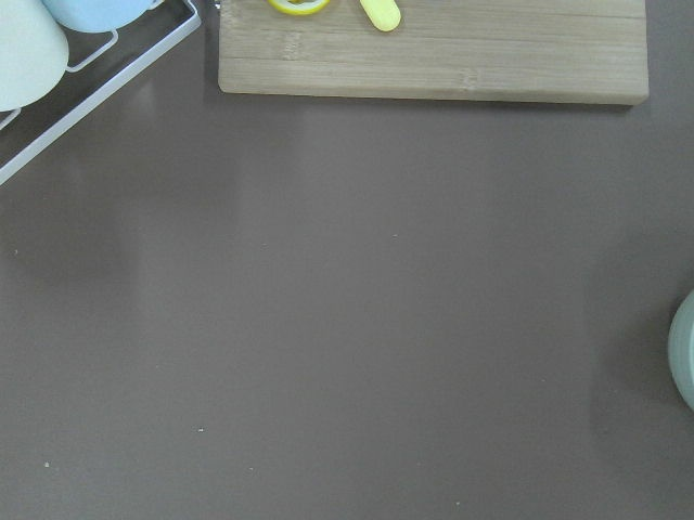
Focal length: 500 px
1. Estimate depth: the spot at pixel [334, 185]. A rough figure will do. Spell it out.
Three hundred eighty-two millimetres.
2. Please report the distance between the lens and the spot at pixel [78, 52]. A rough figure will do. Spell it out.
Three hundred sixty-nine millimetres.
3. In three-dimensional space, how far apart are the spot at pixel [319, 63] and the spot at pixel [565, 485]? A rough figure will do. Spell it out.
Three hundred sixty-six millimetres.
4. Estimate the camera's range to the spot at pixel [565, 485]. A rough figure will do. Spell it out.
Three hundred seventy-nine millimetres.
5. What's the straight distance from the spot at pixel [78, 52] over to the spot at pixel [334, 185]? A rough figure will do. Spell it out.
Two hundred eleven millimetres.
